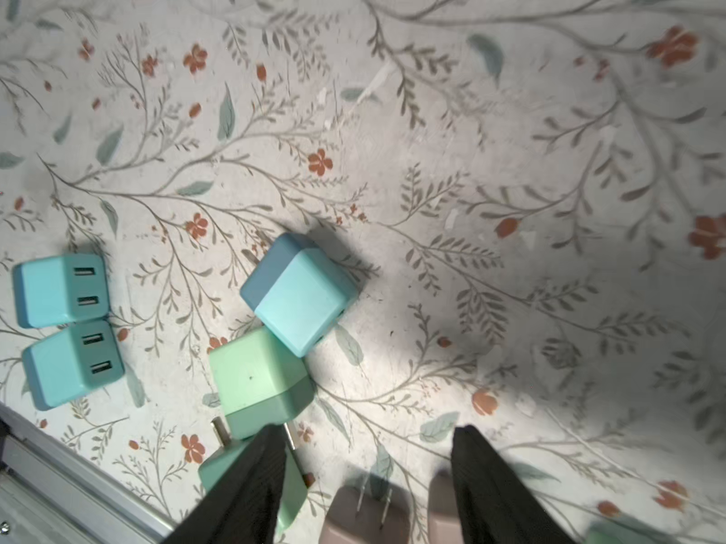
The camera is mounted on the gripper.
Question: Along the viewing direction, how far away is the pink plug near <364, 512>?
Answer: 6.2 in.

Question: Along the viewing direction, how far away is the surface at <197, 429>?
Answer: 7.9 in.

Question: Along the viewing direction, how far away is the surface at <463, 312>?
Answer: 6.0 in.

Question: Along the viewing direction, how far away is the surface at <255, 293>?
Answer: 6.1 in.

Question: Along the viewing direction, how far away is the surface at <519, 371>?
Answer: 5.7 in.

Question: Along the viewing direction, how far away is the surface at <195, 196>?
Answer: 7.7 in.

